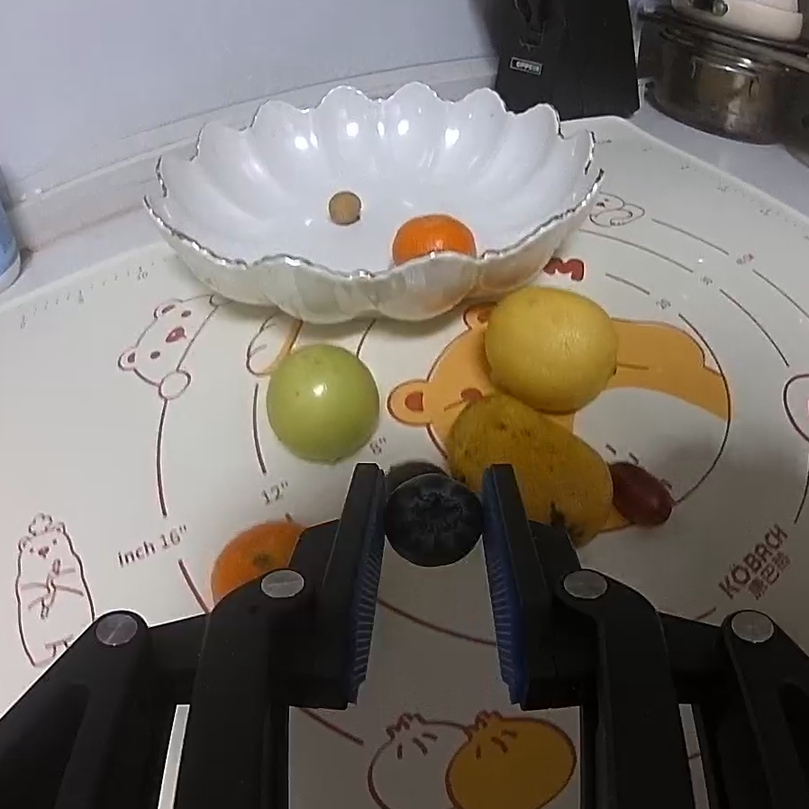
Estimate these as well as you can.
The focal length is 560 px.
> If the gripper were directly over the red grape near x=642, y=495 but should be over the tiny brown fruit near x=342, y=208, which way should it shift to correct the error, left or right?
Left
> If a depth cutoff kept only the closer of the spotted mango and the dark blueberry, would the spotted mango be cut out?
Yes
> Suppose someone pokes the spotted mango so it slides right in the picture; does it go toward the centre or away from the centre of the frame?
Away from the centre
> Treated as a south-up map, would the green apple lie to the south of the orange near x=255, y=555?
Yes
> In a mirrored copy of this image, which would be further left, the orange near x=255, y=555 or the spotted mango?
The spotted mango
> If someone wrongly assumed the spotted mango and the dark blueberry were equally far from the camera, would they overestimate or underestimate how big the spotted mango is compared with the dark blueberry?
Underestimate
